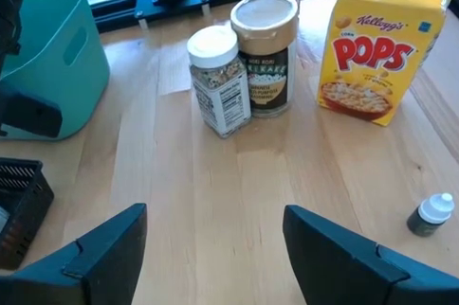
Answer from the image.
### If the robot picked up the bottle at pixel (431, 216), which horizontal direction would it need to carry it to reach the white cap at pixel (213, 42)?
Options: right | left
left

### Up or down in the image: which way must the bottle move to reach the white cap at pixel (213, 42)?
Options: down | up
up

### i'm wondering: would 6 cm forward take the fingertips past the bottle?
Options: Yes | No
No

